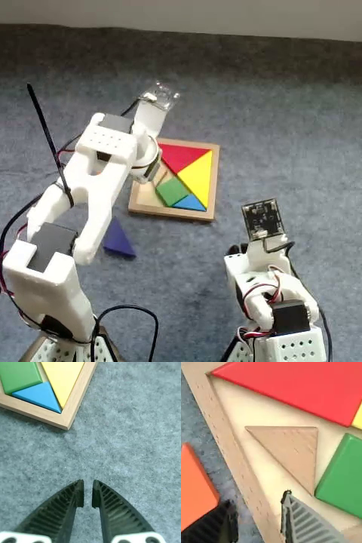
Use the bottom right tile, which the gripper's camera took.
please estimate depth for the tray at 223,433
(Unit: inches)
Maybe 5.3 inches.
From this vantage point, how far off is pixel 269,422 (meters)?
It's roughly 0.140 meters from the lens.
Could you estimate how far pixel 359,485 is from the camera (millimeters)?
Maybe 138 millimeters.
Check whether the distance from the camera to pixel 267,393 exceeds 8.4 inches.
no
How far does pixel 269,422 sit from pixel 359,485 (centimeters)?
That's roughly 5.3 centimeters.
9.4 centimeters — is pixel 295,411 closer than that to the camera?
no
